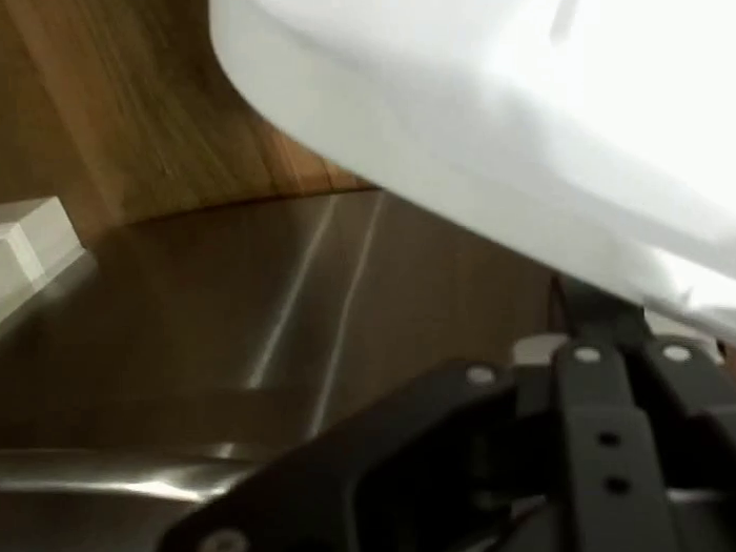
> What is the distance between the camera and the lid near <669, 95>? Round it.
around 22 cm
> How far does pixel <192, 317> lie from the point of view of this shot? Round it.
around 96 cm
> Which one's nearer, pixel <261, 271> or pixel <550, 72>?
pixel <550, 72>
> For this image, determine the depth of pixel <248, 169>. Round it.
around 120 cm
